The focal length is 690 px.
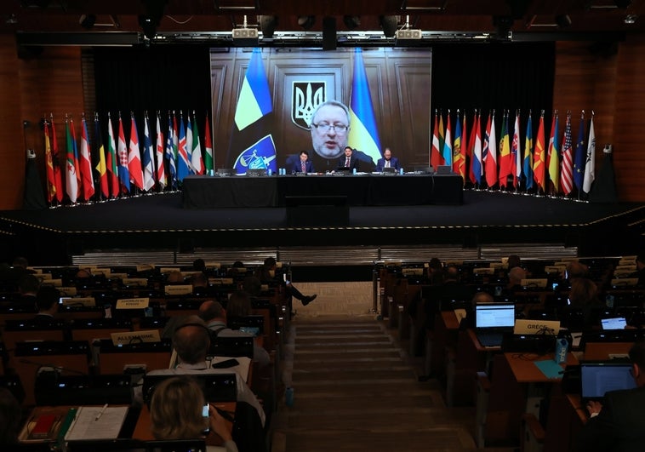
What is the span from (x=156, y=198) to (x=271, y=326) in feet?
41.4

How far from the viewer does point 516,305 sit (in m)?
6.73

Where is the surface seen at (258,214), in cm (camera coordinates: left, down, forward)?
(142, -26, 1524)

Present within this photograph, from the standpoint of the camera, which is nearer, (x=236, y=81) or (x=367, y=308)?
(x=367, y=308)

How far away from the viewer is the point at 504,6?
11.7m

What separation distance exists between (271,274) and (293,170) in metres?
7.66

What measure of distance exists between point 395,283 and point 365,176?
7192 mm

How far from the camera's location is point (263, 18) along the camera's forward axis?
13547mm

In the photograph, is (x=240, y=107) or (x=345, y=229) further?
(x=240, y=107)

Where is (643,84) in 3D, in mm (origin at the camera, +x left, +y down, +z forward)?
(-7715, -3393, 16578)

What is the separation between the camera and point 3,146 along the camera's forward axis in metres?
16.2

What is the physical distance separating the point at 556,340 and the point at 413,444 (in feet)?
4.26

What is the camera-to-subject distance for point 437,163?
19484mm

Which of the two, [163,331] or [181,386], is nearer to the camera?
[181,386]

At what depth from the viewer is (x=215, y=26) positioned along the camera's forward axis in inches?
641

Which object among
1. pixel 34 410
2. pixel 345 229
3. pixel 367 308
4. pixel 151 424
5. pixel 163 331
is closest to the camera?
pixel 151 424

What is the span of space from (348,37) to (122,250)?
811cm

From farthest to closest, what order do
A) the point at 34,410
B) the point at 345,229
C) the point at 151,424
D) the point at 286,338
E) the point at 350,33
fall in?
the point at 350,33
the point at 345,229
the point at 286,338
the point at 34,410
the point at 151,424

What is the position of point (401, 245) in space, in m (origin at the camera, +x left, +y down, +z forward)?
(-1.51, 0.38, 13.27)

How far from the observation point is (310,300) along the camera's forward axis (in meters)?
10.4

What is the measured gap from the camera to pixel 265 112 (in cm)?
1931

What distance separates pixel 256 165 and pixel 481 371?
14.4 metres

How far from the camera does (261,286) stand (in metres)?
8.16
